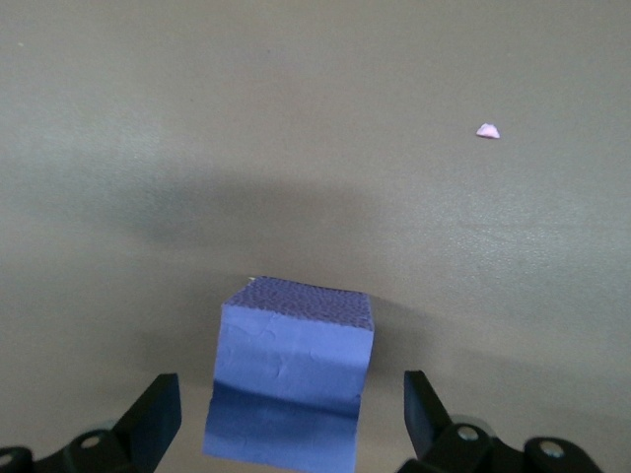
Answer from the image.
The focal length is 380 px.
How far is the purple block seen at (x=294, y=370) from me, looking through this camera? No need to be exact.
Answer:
14 centimeters.
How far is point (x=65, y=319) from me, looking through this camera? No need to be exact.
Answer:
21 centimeters.
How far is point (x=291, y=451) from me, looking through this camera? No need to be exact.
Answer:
14 centimeters.
